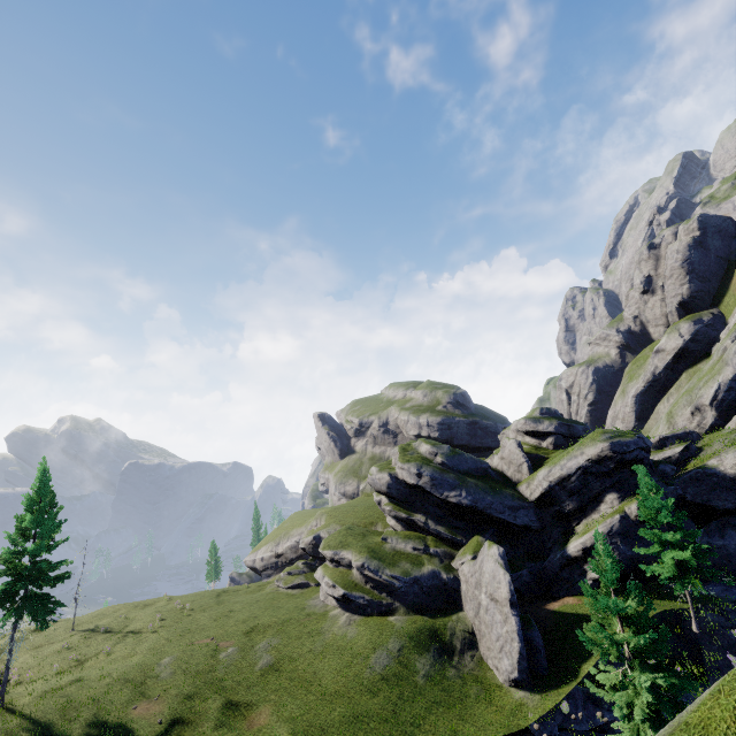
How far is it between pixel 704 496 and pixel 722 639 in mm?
12340

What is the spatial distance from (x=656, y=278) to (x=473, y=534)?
65.5 m

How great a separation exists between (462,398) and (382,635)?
45861 mm

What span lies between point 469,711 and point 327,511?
103ft

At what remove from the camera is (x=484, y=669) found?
28.0 meters

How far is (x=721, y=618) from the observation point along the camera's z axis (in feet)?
105

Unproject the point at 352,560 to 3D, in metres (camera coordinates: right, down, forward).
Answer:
(-1.56, 19.32, 36.91)

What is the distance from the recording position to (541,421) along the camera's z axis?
147 ft

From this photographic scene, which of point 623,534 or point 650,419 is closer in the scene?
point 623,534

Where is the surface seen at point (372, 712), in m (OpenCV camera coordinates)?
(0.27, 22.70, 24.25)

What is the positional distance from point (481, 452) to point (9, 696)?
60406 millimetres

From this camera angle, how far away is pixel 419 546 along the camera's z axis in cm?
3756

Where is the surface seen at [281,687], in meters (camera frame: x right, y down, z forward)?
(-6.30, 23.17, 26.72)

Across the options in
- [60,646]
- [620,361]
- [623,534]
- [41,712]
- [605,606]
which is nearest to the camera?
[605,606]

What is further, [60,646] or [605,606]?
[60,646]

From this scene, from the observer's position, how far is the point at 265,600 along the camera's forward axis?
4006 centimetres

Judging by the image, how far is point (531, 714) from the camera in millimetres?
22234

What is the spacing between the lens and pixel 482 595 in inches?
1198

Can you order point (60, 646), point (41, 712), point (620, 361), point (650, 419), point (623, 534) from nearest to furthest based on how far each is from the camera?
point (41, 712), point (623, 534), point (60, 646), point (650, 419), point (620, 361)

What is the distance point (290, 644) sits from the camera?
3123 centimetres

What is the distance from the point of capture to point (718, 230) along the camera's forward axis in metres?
67.5

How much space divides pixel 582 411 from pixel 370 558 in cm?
5278

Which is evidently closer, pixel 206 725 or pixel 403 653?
pixel 206 725
